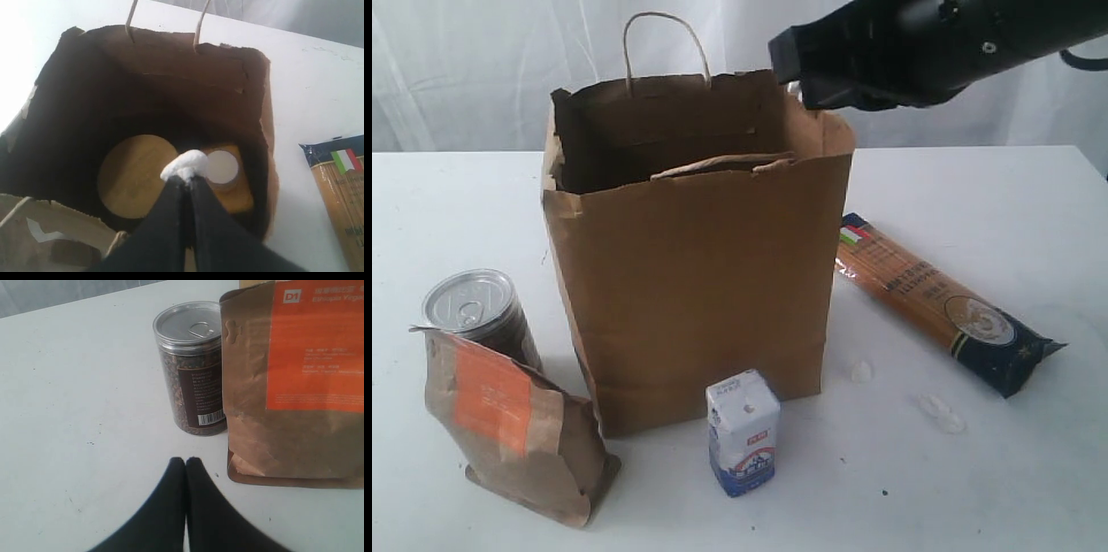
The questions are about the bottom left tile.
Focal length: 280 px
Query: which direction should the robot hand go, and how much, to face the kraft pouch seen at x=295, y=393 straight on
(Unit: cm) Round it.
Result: 8 cm right; 1 cm up
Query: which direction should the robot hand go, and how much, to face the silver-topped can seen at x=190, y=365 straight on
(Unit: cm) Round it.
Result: 1 cm right; 2 cm up
